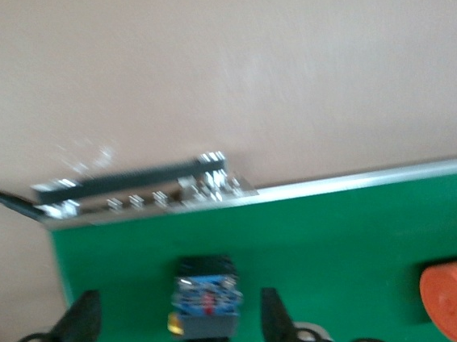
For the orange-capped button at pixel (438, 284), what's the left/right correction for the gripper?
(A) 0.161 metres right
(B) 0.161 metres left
A
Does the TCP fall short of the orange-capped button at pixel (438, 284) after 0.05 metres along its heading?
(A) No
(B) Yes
A
